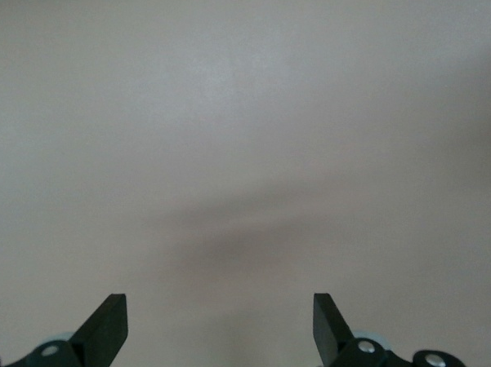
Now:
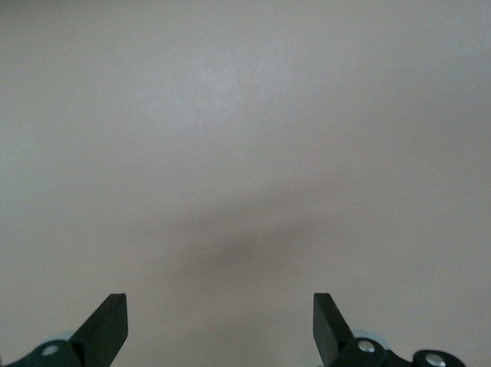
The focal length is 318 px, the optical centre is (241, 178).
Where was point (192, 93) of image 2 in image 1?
[184, 85]
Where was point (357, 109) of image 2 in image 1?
[355, 107]
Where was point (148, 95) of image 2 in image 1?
[139, 86]
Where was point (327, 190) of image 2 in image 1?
[321, 190]
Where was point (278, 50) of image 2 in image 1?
[275, 43]
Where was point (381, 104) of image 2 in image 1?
[380, 103]
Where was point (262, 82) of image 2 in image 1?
[257, 76]
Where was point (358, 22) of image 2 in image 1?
[359, 16]
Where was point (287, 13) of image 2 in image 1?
[286, 4]
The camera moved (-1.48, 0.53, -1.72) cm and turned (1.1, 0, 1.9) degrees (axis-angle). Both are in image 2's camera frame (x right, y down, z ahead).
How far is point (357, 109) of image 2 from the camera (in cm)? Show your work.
Match in image 1: (355, 107)
Lens distortion: small
With the camera's turn undone = (355, 107) rotated by (-1.1, 0, -1.9) degrees = (352, 110)
Shift in x = 352 - 357 = -5 px, too small to triangulate
Depth ≈ 55.9 cm
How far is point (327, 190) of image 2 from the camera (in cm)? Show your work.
Match in image 1: (321, 190)
Lens distortion: small
With the camera's turn undone = (321, 190) rotated by (-1.1, 0, -1.9) degrees = (322, 193)
Shift in x = 322 - 327 = -5 px, too small to triangulate
Depth ≈ 58.0 cm
